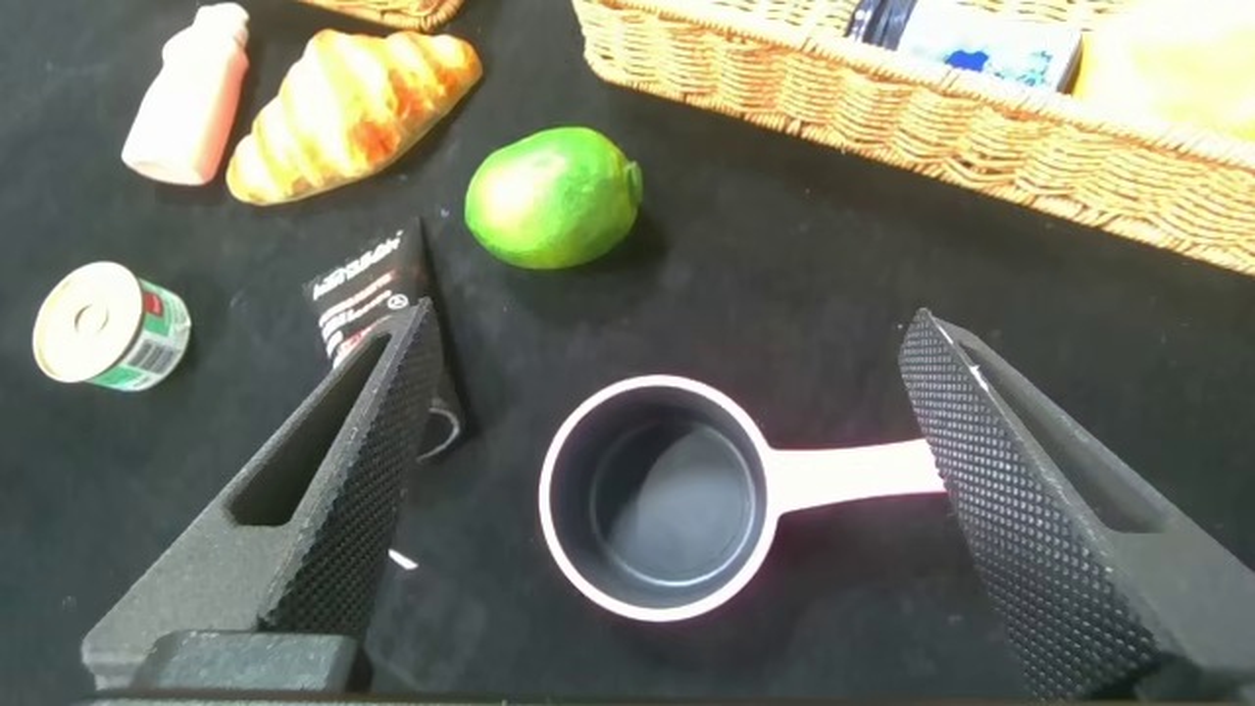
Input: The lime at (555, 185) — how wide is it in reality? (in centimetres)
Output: 7.8 centimetres.
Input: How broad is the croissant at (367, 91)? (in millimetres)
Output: 69 millimetres.
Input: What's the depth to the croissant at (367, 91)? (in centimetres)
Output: 33.1 centimetres.
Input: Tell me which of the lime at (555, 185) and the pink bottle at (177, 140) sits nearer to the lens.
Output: The lime.
